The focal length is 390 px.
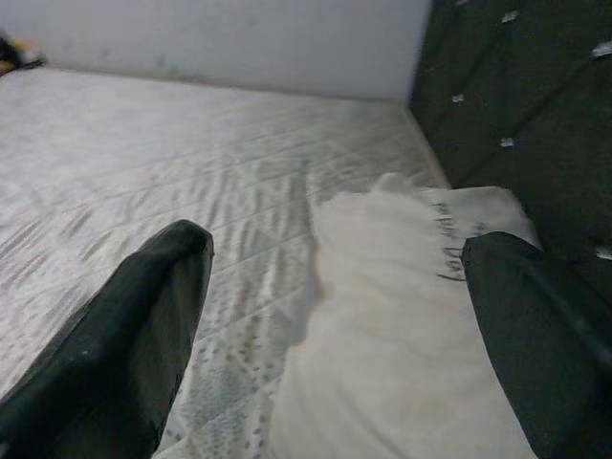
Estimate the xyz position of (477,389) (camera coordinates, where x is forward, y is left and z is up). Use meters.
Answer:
(0.309, -0.137, -0.131)

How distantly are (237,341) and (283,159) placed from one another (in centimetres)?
53.0

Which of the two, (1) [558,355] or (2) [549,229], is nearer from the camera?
(1) [558,355]

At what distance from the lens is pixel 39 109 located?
1.063 metres

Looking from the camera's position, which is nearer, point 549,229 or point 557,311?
point 557,311

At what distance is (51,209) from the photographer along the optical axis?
712 millimetres

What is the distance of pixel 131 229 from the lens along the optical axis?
2.248ft

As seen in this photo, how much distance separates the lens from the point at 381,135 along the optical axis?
1099 millimetres

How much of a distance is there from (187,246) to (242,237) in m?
0.614

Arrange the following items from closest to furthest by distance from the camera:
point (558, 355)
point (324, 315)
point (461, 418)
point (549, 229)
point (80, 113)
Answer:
point (558, 355)
point (461, 418)
point (324, 315)
point (549, 229)
point (80, 113)

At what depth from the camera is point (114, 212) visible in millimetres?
719

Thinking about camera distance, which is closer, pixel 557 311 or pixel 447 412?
pixel 557 311

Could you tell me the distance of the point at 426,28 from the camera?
116.0 centimetres

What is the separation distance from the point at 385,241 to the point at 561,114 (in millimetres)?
312

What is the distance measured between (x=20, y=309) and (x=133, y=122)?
64.7 centimetres

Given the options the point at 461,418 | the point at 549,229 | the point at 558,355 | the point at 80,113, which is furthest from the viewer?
the point at 80,113

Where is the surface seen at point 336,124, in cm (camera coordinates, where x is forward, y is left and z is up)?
(113.9, -8.9, 29.4)

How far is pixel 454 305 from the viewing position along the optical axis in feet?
1.232

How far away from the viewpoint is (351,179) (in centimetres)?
89.4

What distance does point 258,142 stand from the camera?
1.008 metres

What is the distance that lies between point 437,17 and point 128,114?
898 mm

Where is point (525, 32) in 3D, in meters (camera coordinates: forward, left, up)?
(0.637, -0.361, 0.317)

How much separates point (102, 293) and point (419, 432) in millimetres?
292
